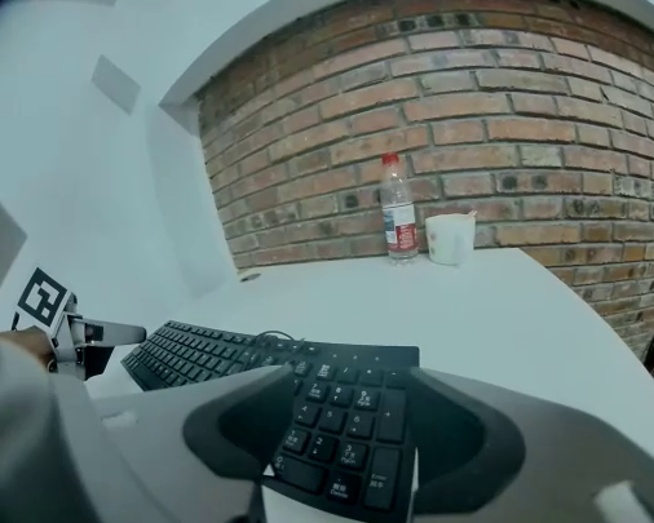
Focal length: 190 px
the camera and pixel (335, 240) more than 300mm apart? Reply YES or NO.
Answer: YES
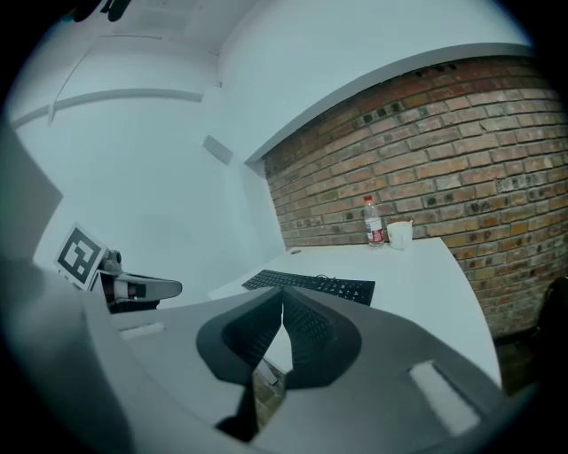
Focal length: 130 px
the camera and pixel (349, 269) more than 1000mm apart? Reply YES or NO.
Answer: NO
